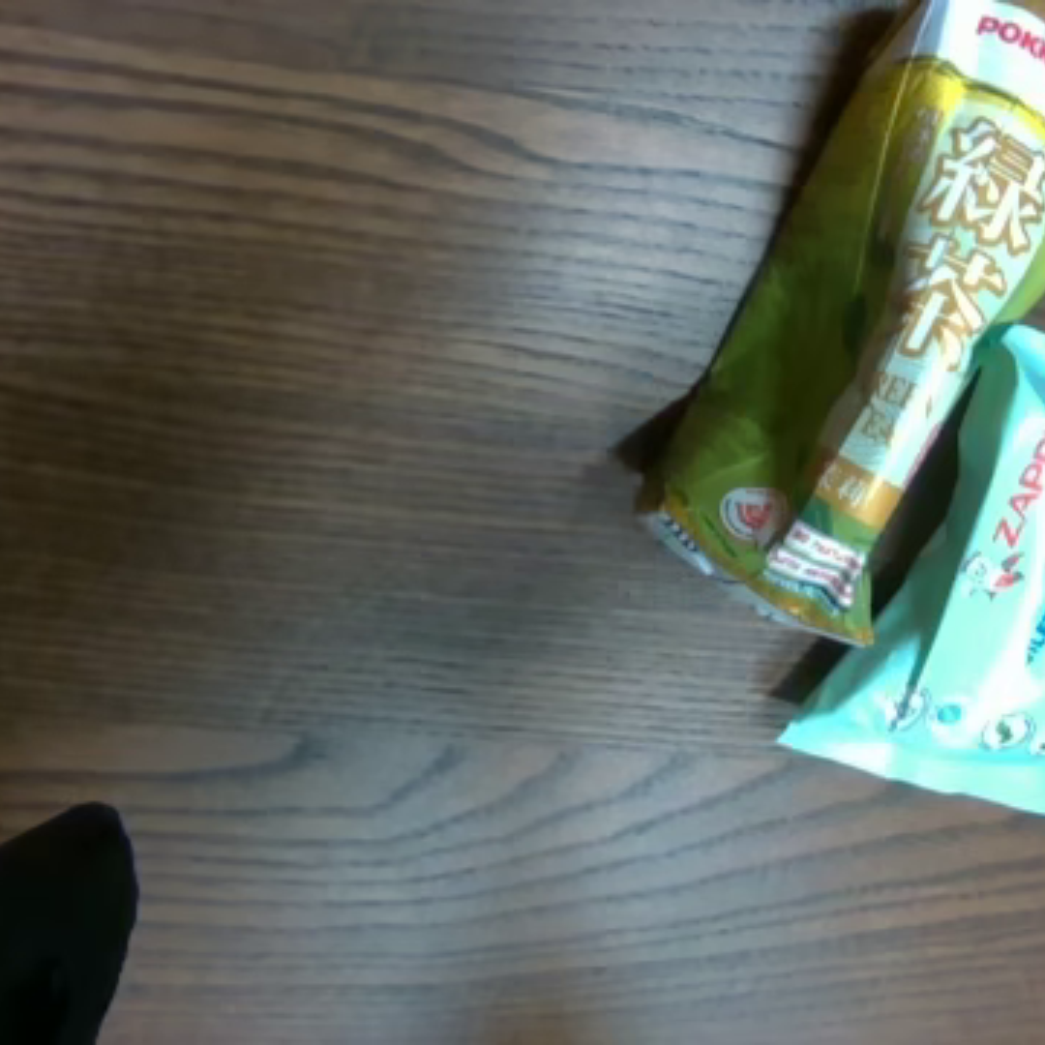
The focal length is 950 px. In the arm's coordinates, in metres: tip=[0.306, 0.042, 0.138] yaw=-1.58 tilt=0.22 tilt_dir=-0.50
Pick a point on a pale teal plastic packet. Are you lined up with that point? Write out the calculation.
Pale teal plastic packet: pixel (959, 709)
Where the gripper would land: (546, 506)
Error right in the image ~ 0.100 m
Error up in the image ~ -0.046 m
Image right, in the arm's axes = (cos(yaw), sin(yaw)) = (cos(-1.58), sin(-1.58)) = (-0.009, -1.000)
Image up, in the arm's axes = (-sin(yaw), cos(yaw)) = (1.000, -0.009)
Move = error right * image right + error up * image up = 0.100 * (-0.009, -1.000) + (-0.046) * (1.000, -0.009) = (-0.047, -0.100) m
New position = tip + move = (0.306, 0.042) + (-0.047, -0.100) = (0.259, -0.058) m
Distance to move = sqrt((-0.047)**2 + (-0.100)**2) = 0.110 m
Lined up (within 0.02 m)? 0.110 >= 0.02, so no
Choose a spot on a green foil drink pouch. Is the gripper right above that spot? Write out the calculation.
Green foil drink pouch: pixel (1002, 117)
Where the gripper would land: (546, 506)
Error right in the image ~ 0.082 m
Error up in the image ~ 0.086 m
Image right, in the arm's axes = (cos(yaw), sin(yaw)) = (cos(-1.58), sin(-1.58)) = (-0.009, -1.000)
Image up, in the arm's axes = (-sin(yaw), cos(yaw)) = (1.000, -0.009)
Move = error right * image right + error up * image up = 0.082 * (-0.009, -1.000) + 0.086 * (1.000, -0.009) = (0.085, -0.083) m
New position = tip + move = (0.306, 0.042) + (0.085, -0.083) = (0.391, -0.041) m
Distance to move = sqrt(0.085**2 + (-0.083)**2) = 0.119 m
Lined up (within 0.02 m)? 0.119 >= 0.02, so no
